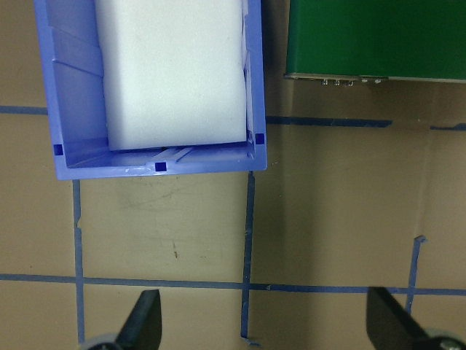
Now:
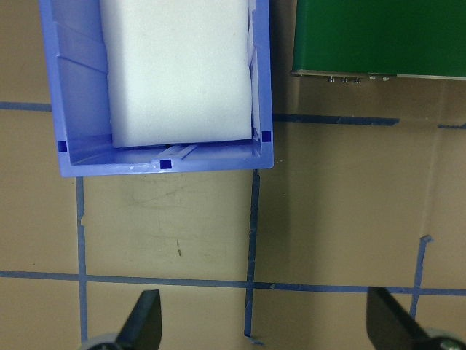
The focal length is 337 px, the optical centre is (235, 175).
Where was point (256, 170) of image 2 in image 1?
[251, 172]
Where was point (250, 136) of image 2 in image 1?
[244, 139]
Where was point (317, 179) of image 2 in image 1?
[311, 180]
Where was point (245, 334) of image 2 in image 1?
[242, 335]
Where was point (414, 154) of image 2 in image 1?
[407, 155]
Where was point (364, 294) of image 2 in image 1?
[361, 294]
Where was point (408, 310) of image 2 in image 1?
[406, 310]
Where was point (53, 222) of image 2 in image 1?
[50, 225]
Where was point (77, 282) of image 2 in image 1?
[74, 284]
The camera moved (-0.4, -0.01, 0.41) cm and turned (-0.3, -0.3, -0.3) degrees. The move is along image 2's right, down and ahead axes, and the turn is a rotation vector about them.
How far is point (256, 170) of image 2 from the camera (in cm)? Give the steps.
In image 1: (251, 172)
Lens distortion: small
Corrected for the turn = (251, 172) rotated by (0.3, 0.3, 0.3) degrees = (253, 170)
Shift in x = 253 − 256 = -3 px, too small to triangulate
Estimated depth ≈ 45.8 cm
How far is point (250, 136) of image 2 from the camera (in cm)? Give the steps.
In image 1: (244, 139)
Lens distortion: small
Corrected for the turn = (244, 139) rotated by (0.3, 0.3, 0.3) degrees = (246, 137)
Shift in x = 246 − 250 = -4 px, too small to triangulate
Estimated depth ≈ 41.4 cm
